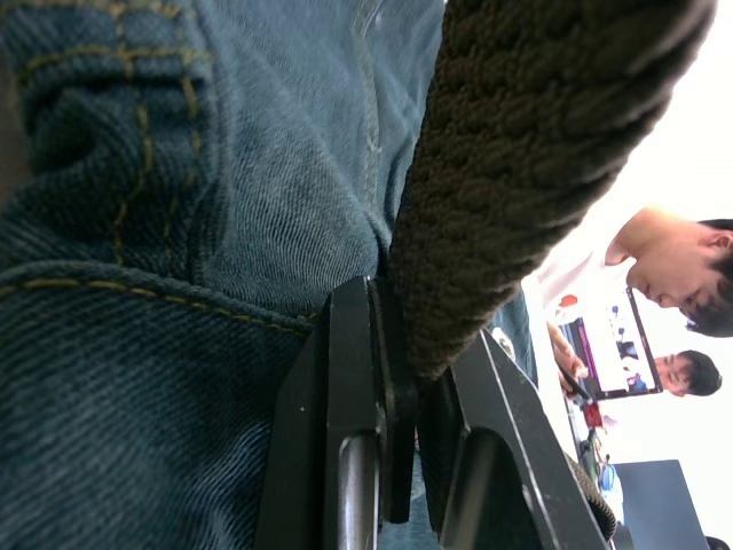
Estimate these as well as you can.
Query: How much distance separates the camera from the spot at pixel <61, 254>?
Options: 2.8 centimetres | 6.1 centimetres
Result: 6.1 centimetres
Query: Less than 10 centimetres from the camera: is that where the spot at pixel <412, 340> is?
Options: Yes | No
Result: Yes
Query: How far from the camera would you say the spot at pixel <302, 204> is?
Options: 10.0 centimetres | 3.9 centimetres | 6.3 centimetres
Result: 10.0 centimetres
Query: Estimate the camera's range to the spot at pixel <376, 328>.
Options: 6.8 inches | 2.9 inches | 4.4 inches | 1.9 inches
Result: 2.9 inches
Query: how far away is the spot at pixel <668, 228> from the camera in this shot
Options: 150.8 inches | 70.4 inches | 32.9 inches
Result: 32.9 inches
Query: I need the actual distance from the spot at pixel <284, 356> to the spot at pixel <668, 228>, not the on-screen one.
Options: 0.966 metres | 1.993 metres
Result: 0.966 metres
